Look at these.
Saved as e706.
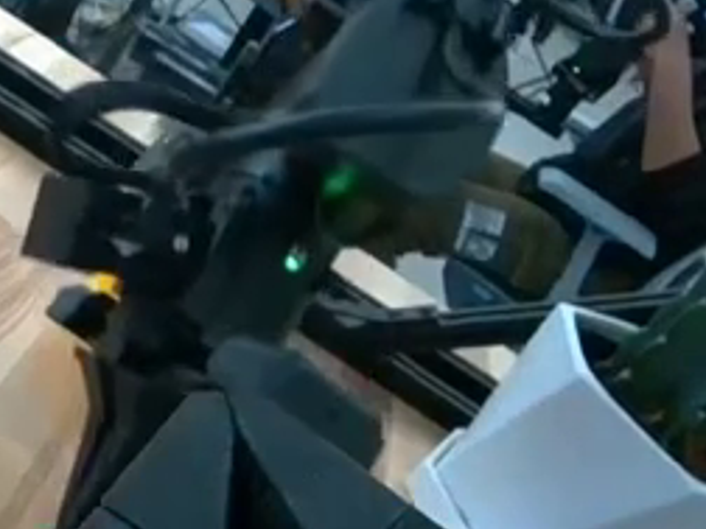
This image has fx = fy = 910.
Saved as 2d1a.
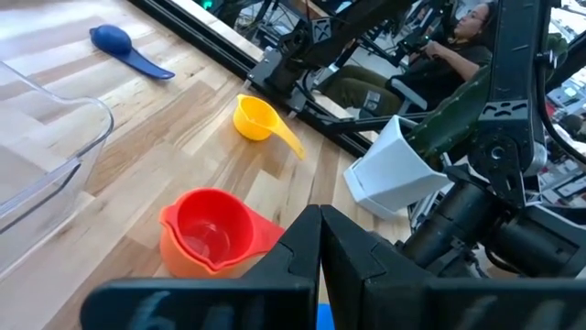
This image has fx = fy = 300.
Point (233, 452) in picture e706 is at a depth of 88mm.
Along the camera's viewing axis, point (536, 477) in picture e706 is 515mm out.
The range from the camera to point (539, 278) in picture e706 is 2016mm.
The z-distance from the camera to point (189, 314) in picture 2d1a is 36mm.
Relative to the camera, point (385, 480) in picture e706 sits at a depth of 569mm.
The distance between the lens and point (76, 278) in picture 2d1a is 239mm.
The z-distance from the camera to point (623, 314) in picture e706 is 600mm.
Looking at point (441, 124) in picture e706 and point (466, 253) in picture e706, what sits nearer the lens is point (441, 124) in picture e706.
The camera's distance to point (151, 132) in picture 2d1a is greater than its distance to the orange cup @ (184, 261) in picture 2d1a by 128mm.
